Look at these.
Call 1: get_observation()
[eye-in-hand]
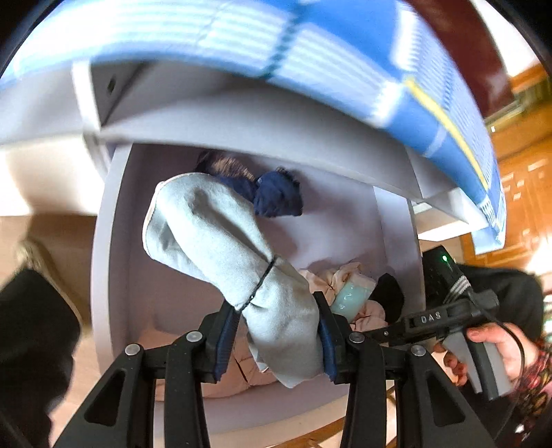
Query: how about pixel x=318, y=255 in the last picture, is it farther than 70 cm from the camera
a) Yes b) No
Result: b
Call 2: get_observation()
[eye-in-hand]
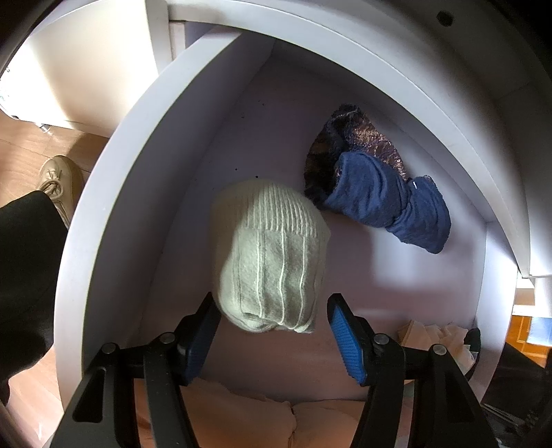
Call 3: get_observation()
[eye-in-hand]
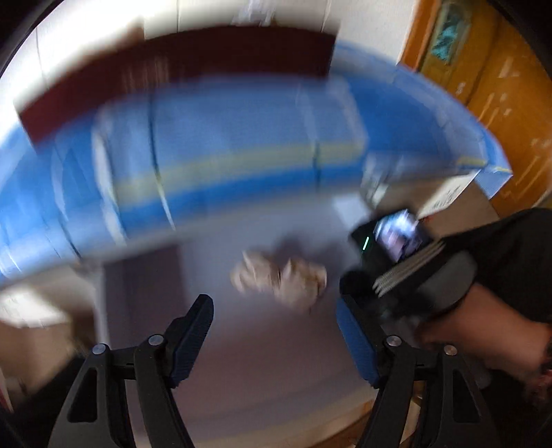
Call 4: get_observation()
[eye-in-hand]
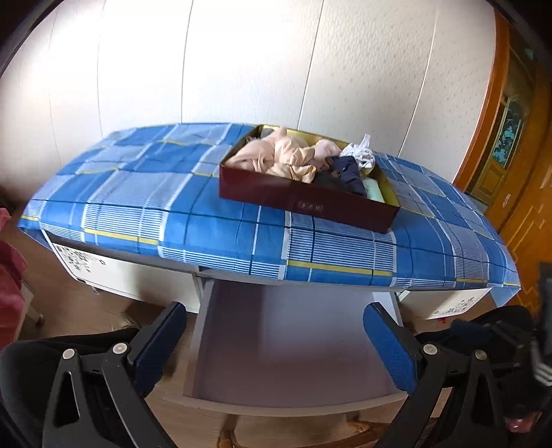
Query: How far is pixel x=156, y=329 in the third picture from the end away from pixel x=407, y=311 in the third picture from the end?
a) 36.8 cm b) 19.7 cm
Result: b
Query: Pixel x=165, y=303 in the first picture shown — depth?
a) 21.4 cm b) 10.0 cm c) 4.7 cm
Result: a
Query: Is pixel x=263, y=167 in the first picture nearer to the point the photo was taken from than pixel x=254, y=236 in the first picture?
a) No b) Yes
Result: a
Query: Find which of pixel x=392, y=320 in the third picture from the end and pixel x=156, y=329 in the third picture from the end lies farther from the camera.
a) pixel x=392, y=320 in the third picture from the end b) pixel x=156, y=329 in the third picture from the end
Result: a
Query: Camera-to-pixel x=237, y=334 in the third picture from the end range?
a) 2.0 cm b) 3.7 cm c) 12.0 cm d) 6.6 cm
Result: c
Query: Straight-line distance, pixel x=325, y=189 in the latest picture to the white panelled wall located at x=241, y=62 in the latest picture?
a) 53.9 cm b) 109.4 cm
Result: a
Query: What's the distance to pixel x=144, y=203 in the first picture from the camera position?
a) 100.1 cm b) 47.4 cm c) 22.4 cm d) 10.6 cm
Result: c
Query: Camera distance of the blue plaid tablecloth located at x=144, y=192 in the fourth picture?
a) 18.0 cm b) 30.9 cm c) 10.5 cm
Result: b
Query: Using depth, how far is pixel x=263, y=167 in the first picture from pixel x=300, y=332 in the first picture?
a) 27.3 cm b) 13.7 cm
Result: a
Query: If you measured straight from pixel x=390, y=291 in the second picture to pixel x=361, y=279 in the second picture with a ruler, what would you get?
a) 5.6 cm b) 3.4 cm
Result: b
